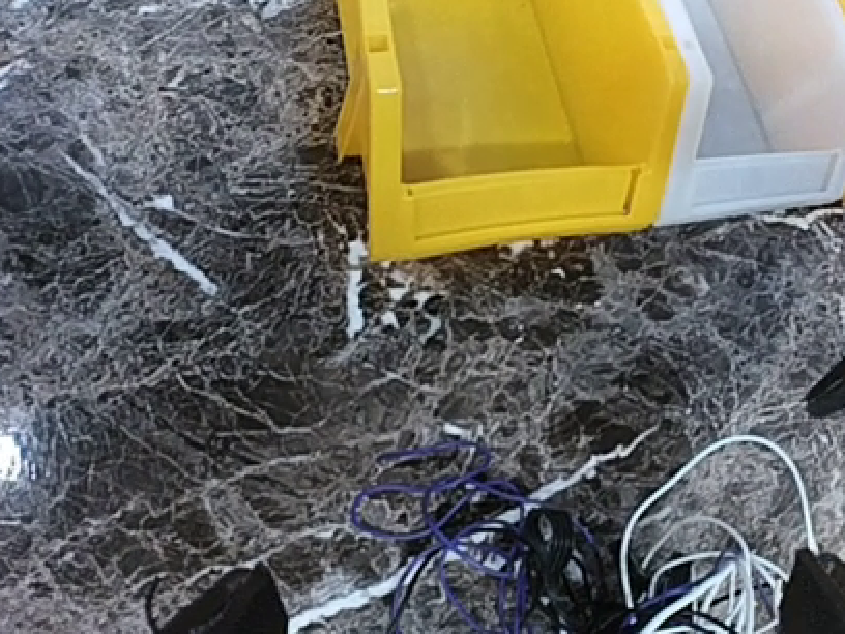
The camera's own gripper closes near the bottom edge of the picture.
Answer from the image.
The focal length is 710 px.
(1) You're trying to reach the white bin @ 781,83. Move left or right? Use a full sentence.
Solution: With the gripper as reference, the white bin @ 781,83 sits to the right.
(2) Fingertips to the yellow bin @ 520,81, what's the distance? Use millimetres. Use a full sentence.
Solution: Measured at the fingertips, my distance to the yellow bin @ 520,81 is 264 mm.
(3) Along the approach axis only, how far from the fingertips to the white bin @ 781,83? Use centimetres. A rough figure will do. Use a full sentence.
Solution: In the gripper's forward direction, the gap from the tips to the white bin @ 781,83 measures 30 cm.
